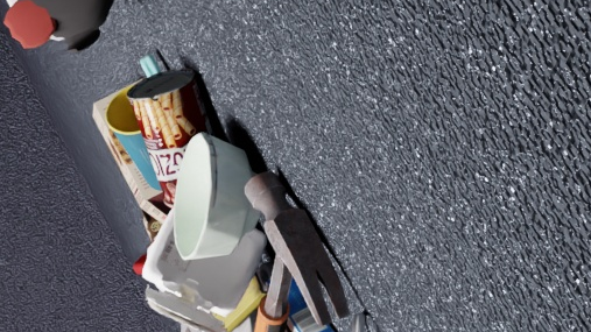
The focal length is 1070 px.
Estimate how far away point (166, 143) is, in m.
1.015
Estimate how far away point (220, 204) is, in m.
0.953
